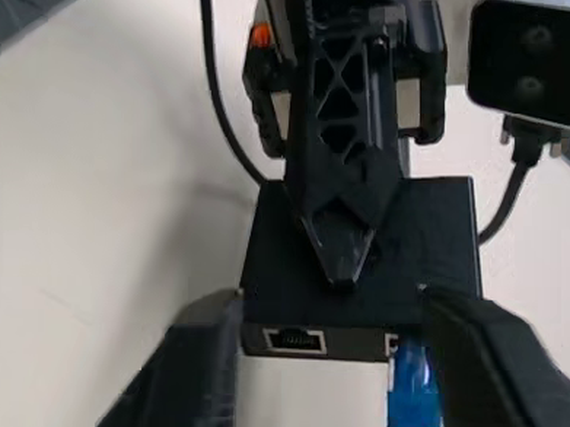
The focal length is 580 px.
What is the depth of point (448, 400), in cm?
8.4
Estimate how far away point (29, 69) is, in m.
0.266
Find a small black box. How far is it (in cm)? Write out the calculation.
Pixel: (296, 318)
Edges: (243, 273), (478, 267)
Span in pixels = √((478 − 243)² + (273 − 267)²) = 235 px
Real span ≈ 5.6 cm
Depth = focal length × real span / span in pixels = 580 × 5.6 / 235 = 13.8 cm
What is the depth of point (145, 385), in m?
0.070
